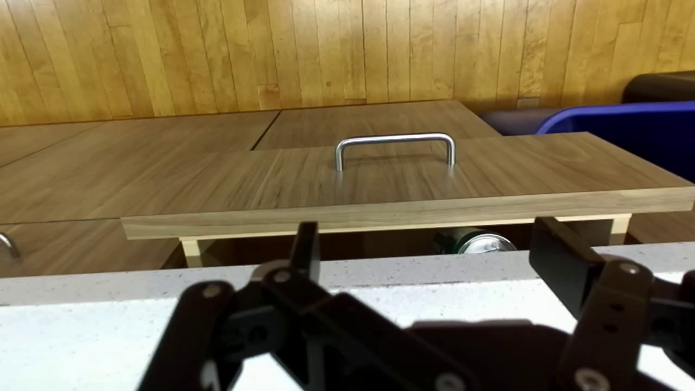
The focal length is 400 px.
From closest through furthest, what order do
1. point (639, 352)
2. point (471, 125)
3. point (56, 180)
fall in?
point (639, 352), point (56, 180), point (471, 125)

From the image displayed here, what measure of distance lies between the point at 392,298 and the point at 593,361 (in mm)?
198

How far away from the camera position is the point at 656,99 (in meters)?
0.947

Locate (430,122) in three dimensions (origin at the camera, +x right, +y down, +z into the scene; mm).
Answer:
(160, -147, 796)

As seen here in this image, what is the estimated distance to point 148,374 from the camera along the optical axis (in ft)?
0.269

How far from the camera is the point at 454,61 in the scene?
3.300 feet

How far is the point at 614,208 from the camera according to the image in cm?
30.6

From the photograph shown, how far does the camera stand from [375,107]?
3.134 ft

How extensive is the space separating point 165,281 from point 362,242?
191mm

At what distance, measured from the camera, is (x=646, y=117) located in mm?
579

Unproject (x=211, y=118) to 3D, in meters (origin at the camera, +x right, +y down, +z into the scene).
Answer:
(-0.330, -0.185, 0.949)

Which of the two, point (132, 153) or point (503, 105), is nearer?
point (132, 153)

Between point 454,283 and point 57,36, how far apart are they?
1168mm

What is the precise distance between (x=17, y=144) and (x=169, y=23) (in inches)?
16.83

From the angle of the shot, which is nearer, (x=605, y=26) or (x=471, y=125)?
(x=471, y=125)

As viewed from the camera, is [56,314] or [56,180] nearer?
[56,314]

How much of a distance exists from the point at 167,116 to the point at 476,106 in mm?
830

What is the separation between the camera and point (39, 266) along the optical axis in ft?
1.205

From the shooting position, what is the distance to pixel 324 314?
9.2 cm

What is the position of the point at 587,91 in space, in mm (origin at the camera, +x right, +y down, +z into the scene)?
(618, -272, 1038)

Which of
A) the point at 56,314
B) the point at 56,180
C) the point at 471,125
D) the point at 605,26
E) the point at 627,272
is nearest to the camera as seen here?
the point at 627,272

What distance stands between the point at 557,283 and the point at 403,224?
0.170 meters

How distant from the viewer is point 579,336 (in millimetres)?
83
